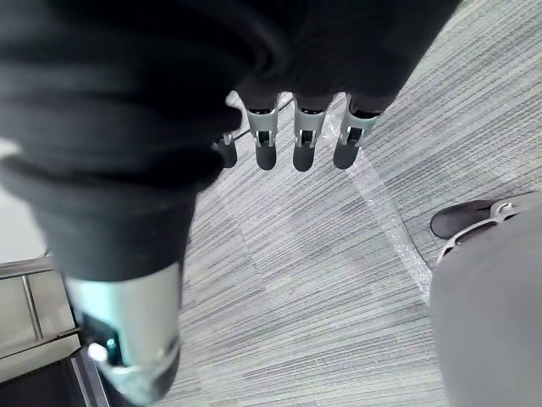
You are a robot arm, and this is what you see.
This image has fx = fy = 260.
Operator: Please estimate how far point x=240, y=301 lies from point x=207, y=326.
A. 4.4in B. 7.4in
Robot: B. 7.4in
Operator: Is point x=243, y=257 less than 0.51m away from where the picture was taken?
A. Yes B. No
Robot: B. No
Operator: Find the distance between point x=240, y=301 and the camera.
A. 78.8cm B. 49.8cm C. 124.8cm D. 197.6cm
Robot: A. 78.8cm
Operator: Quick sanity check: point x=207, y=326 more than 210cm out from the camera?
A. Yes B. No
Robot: B. No
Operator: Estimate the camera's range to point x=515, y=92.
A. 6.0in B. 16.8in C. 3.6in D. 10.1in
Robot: B. 16.8in
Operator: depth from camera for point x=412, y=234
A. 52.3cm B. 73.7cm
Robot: A. 52.3cm
